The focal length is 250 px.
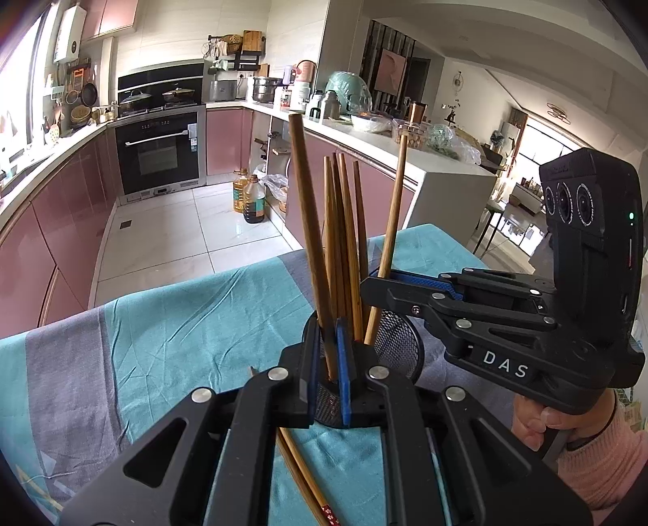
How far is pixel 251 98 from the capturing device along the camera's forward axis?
5.648 ft

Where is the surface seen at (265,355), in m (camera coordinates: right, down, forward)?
(-0.064, 0.098, 0.242)

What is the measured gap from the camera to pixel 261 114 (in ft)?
4.996

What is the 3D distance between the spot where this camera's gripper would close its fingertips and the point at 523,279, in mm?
138

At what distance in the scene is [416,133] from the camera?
816 millimetres

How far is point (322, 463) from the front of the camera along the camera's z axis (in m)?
0.165

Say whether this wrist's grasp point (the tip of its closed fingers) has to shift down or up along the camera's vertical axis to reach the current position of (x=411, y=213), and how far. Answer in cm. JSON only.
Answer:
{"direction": "up", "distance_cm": 17.1}

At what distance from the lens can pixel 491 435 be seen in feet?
0.144

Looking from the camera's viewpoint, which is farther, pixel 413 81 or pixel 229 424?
pixel 413 81

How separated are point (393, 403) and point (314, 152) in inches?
43.48

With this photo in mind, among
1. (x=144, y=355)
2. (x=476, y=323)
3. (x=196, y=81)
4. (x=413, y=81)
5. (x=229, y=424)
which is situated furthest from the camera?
(x=413, y=81)

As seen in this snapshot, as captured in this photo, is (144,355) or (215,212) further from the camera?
(215,212)

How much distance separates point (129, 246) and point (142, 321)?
1.540 meters

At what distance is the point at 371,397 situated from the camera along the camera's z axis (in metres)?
0.071

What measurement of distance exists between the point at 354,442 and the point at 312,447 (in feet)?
0.127

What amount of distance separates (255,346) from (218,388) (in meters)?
0.062

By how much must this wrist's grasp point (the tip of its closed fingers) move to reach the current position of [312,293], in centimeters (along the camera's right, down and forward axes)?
(-1.7, 0.5, 18.2)

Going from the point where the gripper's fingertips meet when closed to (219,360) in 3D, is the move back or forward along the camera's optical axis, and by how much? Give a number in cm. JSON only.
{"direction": "forward", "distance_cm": 9.6}

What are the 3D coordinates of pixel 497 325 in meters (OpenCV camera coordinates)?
(0.077, 0.029, 0.090)

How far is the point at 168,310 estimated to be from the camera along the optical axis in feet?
0.816

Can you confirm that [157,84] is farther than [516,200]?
No

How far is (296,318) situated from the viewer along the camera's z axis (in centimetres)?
28.4

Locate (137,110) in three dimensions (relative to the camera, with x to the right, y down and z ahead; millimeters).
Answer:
(-1560, -1250, 1313)

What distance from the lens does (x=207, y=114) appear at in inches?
63.66

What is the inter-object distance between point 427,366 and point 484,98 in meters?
5.955

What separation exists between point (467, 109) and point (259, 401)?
18.070 feet

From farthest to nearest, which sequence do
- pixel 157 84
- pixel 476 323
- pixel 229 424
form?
1. pixel 157 84
2. pixel 476 323
3. pixel 229 424
